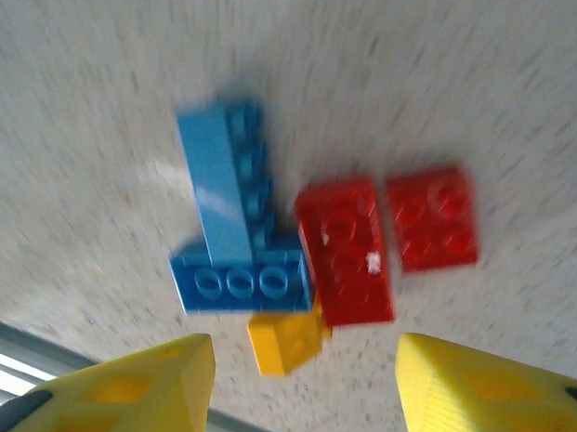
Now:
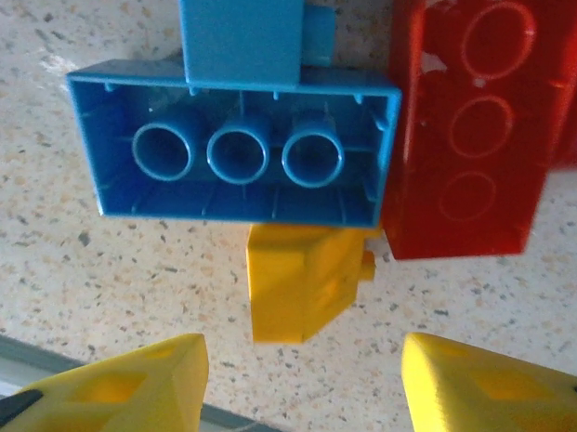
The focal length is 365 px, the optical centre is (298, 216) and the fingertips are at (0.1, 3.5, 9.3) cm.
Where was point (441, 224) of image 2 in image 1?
[345, 308]
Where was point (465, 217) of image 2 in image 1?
[356, 304]
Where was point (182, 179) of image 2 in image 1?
[218, 298]
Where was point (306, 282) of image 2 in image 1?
[278, 341]
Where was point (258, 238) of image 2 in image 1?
[253, 319]
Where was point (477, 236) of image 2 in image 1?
[366, 313]
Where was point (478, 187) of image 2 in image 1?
[357, 290]
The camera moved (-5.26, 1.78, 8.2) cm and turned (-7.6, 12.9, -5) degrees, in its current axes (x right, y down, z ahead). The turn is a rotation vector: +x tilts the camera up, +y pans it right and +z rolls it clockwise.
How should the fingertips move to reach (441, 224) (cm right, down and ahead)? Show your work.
In image 1: (345, 308)
Lens distortion: small
Without the rotation = (345, 308) rotated by (7.6, -12.9, 5) degrees = (256, 258)
Disparity in x = 256 - 441 = -185 px
Pixels from centre = 256 - 298 = -42 px
Depth = (focal length · move right - pixels from centre · move ahead) / disparity = (365 · (-5.26) - (-42) · 8.2) / (-185) = (-1919.9 - (-344.4)) / (-185) = -1575.5 / (-185) = 8.5 cm
Right of the camera = (x - centre x) · depth / focal length = (441 - 298) · 8.5 / 365 = 3.3 cm
Down from the camera = (y - centre y) · depth / focal length = (224 - 216) · 8.5 / 365 = 0.2 cm
From the fingertips = (right, down, depth) - fingertips = (3.3, 0.2, 8.5) - (0.1, 3.5, 9.3) = (3.2, -3.3, -0.8) cm
Between the fingers? no
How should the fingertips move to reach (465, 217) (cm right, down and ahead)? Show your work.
In image 1: (356, 304)
Lens distortion: small
Without the rotation = (356, 304) rotated by (7.6, -12.9, 5) degrees = (267, 254)
Disparity in x = 267 - 465 = -198 px
Pixels from centre = 267 - 298 = -31 px
Depth = (focal length · move right - pixels from centre · move ahead) / disparity = (365 · (-5.26) - (-31) · 8.2) / (-198) = (-1919.9 - (-254.2)) / (-198) = -1665.7 / (-198) = 8.4 cm
Right of the camera = (x - centre x) · depth / focal length = (465 - 298) · 8.4 / 365 = 3.8 cm
Down from the camera = (y - centre y) · depth / focal length = (217 - 216) · 8.4 / 365 = 0.0 cm
From the fingertips = (right, down, depth) - fingertips = (3.8, 0.0, 8.4) - (0.1, 3.5, 9.3) = (3.7, -3.5, -0.9) cm
Between the fingers? no
